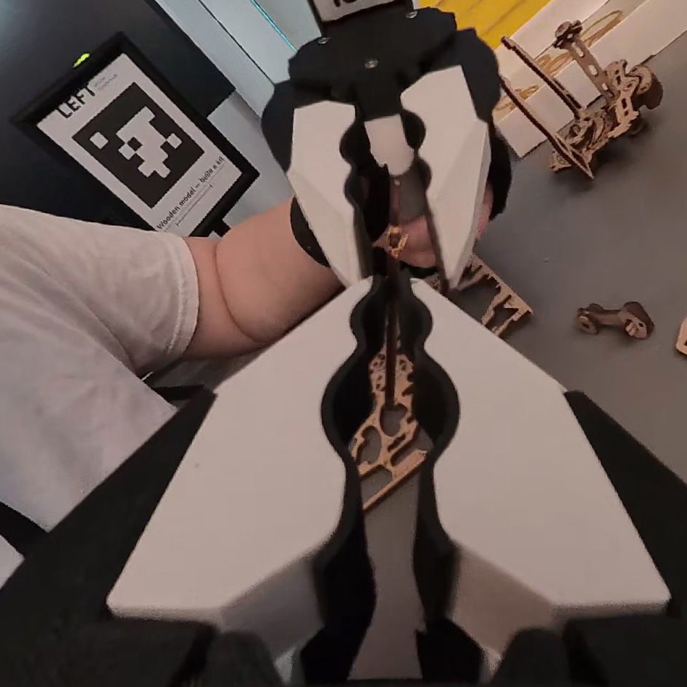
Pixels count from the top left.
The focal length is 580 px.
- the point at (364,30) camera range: 25 cm
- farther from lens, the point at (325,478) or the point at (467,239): the point at (467,239)
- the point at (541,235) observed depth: 33 cm
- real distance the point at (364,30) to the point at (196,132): 86 cm
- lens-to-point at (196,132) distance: 103 cm
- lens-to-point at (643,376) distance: 22 cm
